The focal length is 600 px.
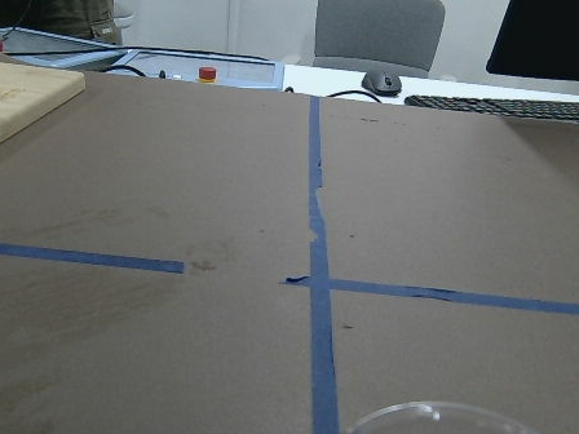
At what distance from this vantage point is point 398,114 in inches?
25.09

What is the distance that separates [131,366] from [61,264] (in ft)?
0.290

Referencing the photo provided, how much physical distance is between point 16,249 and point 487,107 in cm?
93.7

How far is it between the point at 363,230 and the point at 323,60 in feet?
6.090

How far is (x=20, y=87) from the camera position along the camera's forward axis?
51.9 cm

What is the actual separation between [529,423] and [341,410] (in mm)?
74

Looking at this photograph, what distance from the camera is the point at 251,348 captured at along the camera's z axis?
25.8 centimetres

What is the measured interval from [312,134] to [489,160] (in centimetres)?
15.8

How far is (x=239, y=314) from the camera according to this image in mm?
279

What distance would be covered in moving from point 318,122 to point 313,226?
23.1 centimetres

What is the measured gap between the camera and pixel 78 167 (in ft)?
1.370

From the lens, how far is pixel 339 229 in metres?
0.374

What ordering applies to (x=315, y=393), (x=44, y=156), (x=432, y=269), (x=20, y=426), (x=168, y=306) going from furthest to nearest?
(x=44, y=156) → (x=432, y=269) → (x=168, y=306) → (x=315, y=393) → (x=20, y=426)

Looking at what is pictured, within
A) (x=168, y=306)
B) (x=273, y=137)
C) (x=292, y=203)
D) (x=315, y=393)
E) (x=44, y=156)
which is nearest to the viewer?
(x=315, y=393)

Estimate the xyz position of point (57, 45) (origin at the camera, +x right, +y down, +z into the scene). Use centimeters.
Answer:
(-43.6, -32.2, 111.5)

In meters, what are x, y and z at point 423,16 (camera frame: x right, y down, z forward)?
(0.455, -0.684, 2.041)

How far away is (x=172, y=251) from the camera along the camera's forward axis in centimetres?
32.6

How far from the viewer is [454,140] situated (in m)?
0.577

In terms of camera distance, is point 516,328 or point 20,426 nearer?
point 20,426

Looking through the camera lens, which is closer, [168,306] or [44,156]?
[168,306]

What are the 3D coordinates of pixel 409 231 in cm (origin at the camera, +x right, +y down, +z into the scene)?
(7.6, 0.9, 38.1)

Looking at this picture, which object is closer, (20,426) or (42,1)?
(20,426)

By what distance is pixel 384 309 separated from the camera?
0.297 metres
